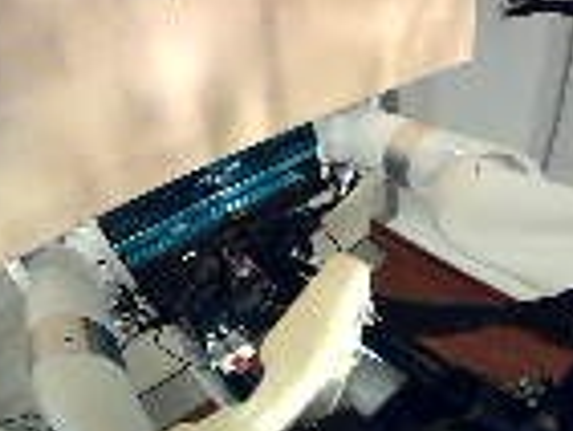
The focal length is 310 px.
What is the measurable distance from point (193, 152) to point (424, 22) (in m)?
0.428

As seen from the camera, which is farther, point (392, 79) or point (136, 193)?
point (392, 79)

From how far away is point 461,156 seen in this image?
1.010ft

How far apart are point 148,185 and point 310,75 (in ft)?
0.747

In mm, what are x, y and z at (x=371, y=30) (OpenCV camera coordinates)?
(110, -261, 374)

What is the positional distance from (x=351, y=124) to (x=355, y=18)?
158mm

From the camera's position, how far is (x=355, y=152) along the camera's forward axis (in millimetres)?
441

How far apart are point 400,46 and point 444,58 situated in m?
0.162

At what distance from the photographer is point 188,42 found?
0.893 ft

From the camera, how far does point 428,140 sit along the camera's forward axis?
0.350 meters

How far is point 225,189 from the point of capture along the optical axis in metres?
0.444

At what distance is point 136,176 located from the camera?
315mm

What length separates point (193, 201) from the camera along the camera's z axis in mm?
428

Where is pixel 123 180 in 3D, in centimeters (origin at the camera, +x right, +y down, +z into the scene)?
(-16.6, -2.6, 31.0)

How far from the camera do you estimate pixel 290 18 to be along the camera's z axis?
1.010ft

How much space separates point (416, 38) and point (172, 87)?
39.9 cm

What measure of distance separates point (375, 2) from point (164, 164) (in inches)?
13.64

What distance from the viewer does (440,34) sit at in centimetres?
45.8

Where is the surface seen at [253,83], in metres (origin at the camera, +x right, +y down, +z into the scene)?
(-0.042, -0.143, 0.331)
